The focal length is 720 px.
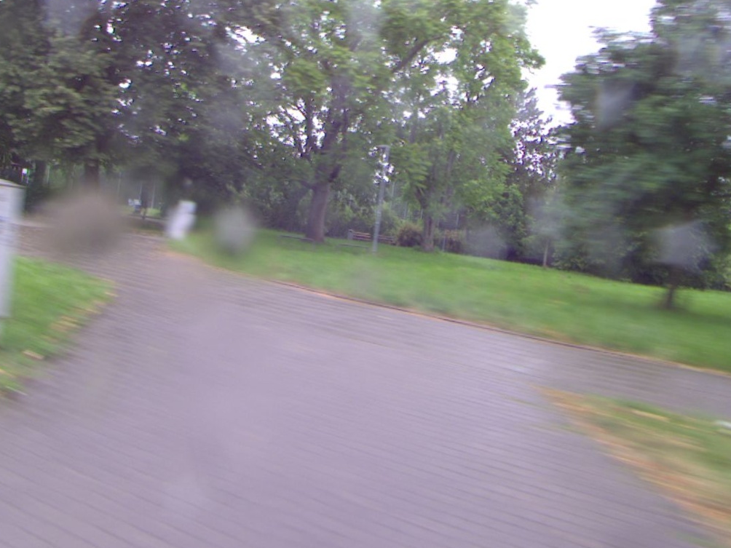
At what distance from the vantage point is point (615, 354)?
867cm

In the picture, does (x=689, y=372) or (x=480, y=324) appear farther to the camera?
(x=480, y=324)

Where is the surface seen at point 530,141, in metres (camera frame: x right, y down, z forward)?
(15.21, -11.94, 67.54)

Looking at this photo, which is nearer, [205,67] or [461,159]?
[205,67]

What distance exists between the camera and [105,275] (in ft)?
33.7

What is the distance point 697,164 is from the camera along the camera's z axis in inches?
496

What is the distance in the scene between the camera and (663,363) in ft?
27.9

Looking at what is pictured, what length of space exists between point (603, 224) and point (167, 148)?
604 inches

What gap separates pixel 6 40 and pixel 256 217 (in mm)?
24994

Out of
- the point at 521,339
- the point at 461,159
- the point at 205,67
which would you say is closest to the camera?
the point at 521,339

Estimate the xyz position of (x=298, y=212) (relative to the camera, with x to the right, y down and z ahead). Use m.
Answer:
(-5.07, -4.45, 53.25)

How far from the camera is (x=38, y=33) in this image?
67.6 ft

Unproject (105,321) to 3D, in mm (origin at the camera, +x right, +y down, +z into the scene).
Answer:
(-2686, 463, 7254)

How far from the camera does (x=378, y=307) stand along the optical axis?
34.8ft

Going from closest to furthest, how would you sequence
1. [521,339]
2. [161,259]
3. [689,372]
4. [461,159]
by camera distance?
1. [689,372]
2. [521,339]
3. [161,259]
4. [461,159]

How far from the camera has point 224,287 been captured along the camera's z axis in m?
10.7

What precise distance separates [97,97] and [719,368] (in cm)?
1837

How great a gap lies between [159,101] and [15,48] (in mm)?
4481

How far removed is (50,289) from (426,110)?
129ft

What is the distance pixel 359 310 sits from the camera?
10015 mm

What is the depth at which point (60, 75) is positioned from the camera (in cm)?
2005

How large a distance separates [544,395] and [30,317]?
4614 mm

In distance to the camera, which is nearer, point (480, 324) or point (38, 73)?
point (480, 324)
